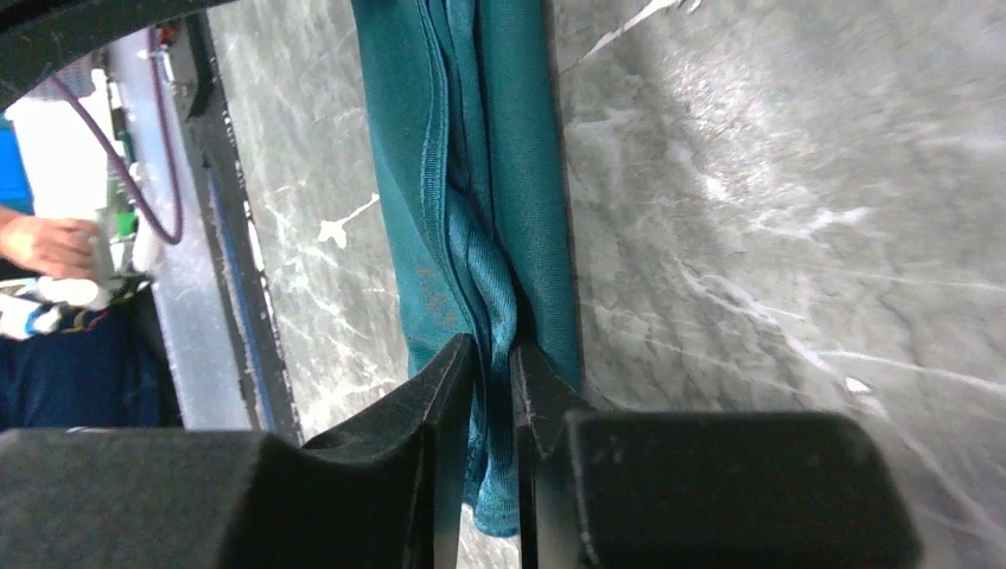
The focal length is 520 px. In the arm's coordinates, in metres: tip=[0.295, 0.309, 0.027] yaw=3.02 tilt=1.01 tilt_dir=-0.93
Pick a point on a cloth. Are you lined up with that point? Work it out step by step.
Cloth: at (452, 52)
Going straight down, the gripper lands at: (526, 336)
Offset right in the picture ~ -0.016 m
Offset up in the picture ~ 0.083 m
Picture right, in the arm's axes = (cos(yaw), sin(yaw)) = (cos(3.02), sin(3.02)) = (-0.993, 0.121)
Picture up, in the arm's axes = (-sin(yaw), cos(yaw)) = (-0.121, -0.993)
Move = offset right * picture right + offset up * picture up = -0.016 * (-0.993, 0.121) + 0.083 * (-0.121, -0.993) = (0.006, -0.084) m
Goal = tip + move = (0.295, 0.309) + (0.006, -0.084) = (0.301, 0.225) m
Length of the move = sqrt(0.006**2 + (-0.084)**2) = 0.084 m
Lined up (within 0.02 m)? 0.084 >= 0.02, so no
